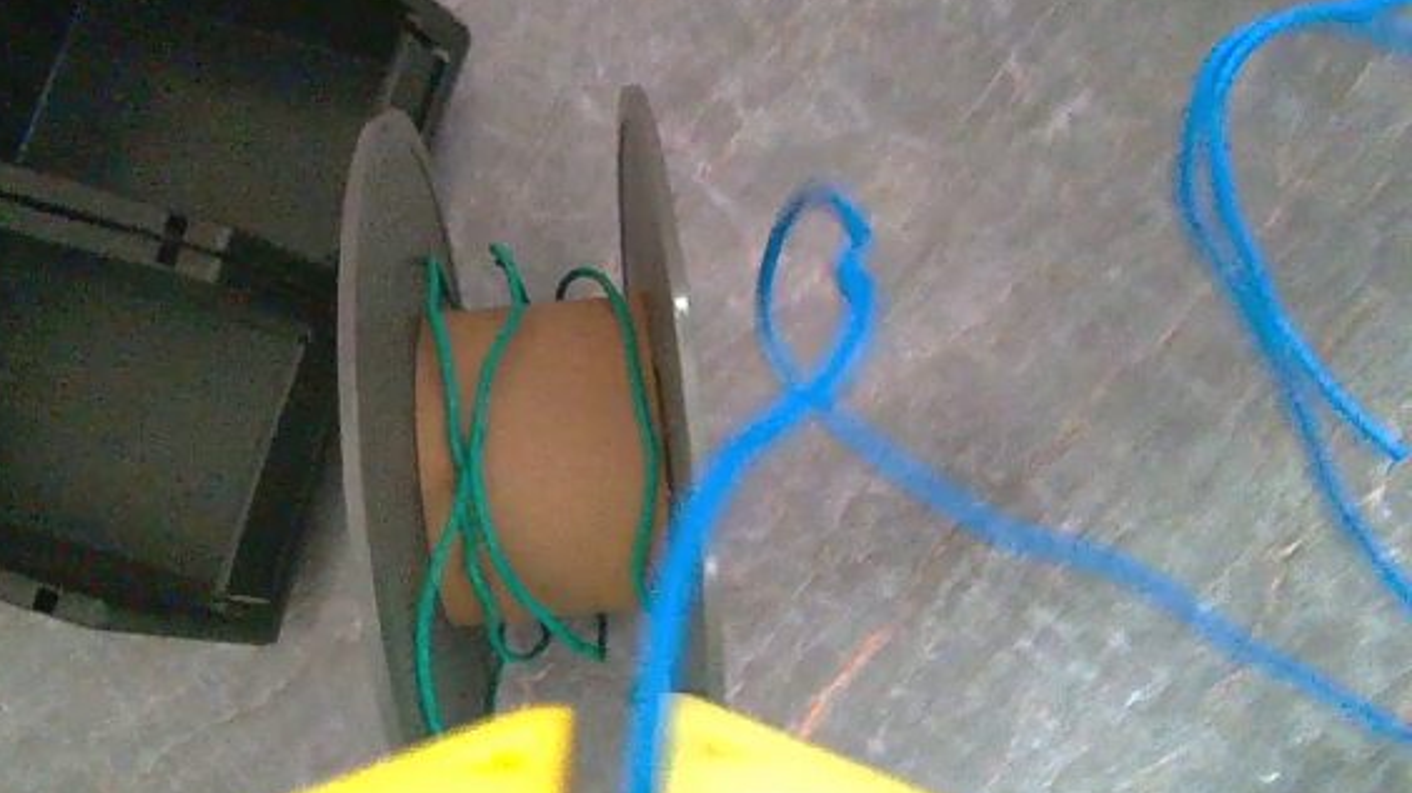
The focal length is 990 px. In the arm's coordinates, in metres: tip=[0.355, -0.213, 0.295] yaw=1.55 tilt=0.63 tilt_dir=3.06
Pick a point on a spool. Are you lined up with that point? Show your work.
Spool: pixel (564, 368)
Spot straight below the gripper: (586, 609)
Gap right in the picture ≈ -0.005 m
Gap up in the picture ≈ 0.066 m
Picture right, in the arm's axes = (cos(yaw), sin(yaw)) = (cos(1.55), sin(1.55)) = (0.021, 1.000)
Picture up, in the arm's axes = (-sin(yaw), cos(yaw)) = (-1.000, 0.021)
Move = gap right × picture right + gap up × picture up = -0.005 × (0.021, 1.000) + 0.066 × (-1.000, 0.021) = (-0.066, -0.004) m
Goal = tip + move = (0.355, -0.213) + (-0.066, -0.004) = (0.289, -0.217) m
Distance to move = √((-0.066)² + (-0.004)²) = 0.066 m
Lined up (within 0.02 m)? 0.066 ≥ 0.02, so no
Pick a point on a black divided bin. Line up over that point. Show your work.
Black divided bin: pixel (118, 83)
Spot straight below the gripper: (586, 609)
Gap right in the picture ≈ -0.191 m
Gap up in the picture ≈ 0.214 m
Picture right, in the arm's axes = (cos(yaw), sin(yaw)) = (cos(1.55), sin(1.55)) = (0.021, 1.000)
Picture up, in the arm's axes = (-sin(yaw), cos(yaw)) = (-1.000, 0.021)
Move = gap right × picture right + gap up × picture up = -0.191 × (0.021, 1.000) + 0.214 × (-1.000, 0.021) = (-0.218, -0.187) m
Goal = tip + move = (0.355, -0.213) + (-0.218, -0.187) = (0.137, -0.400) m
Distance to move = √((-0.218)² + (-0.187)²) = 0.287 m
Already lined up (within 0.02 m)? 0.287 ≥ 0.02, so no
